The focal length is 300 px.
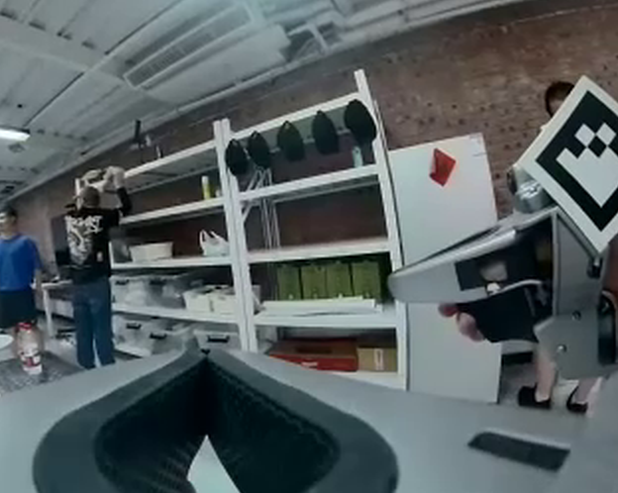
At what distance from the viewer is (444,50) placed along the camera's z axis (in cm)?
206.6

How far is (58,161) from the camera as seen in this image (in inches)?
140.85

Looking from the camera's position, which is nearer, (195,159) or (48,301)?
(195,159)

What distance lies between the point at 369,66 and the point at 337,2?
21.95 inches

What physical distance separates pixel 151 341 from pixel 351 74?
9.214 feet

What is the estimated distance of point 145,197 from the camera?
2.906m

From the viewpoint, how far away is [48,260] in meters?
3.928

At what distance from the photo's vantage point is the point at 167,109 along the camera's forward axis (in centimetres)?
269.5

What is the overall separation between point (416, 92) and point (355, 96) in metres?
0.831

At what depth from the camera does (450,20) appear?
200.8 cm

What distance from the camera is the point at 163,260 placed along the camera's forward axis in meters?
2.288

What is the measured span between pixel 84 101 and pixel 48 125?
2.837ft

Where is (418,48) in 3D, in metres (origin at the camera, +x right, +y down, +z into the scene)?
(0.949, -1.472, 2.111)

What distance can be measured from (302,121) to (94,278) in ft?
6.501

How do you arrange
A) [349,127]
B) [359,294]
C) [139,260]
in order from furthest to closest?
[139,260]
[359,294]
[349,127]

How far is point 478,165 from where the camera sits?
1.584 metres

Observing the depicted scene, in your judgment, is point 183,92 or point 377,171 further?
point 183,92

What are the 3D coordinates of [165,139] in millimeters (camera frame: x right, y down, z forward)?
(-1508, -1168, 2826)

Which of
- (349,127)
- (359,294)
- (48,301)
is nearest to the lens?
(349,127)

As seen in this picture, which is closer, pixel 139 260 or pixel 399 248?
pixel 399 248

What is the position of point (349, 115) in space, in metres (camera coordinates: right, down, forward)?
(0.255, -0.717, 1.632)

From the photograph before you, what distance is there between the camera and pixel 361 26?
1.918 meters

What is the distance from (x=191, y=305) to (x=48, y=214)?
12.975ft
